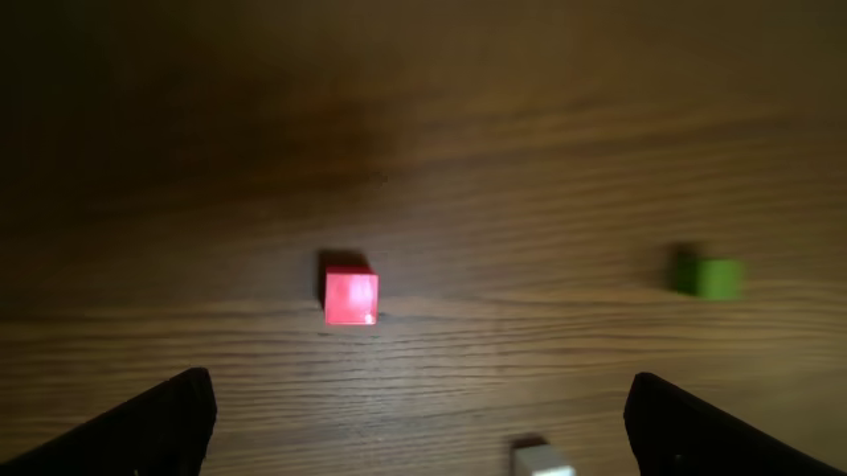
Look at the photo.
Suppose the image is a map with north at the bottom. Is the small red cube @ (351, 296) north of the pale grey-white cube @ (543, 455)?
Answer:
no
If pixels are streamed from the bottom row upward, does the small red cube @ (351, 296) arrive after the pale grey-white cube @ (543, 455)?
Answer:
yes
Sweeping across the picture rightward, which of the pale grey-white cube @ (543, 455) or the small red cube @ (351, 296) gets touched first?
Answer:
the small red cube
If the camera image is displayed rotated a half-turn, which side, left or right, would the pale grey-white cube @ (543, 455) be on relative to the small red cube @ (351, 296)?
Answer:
left
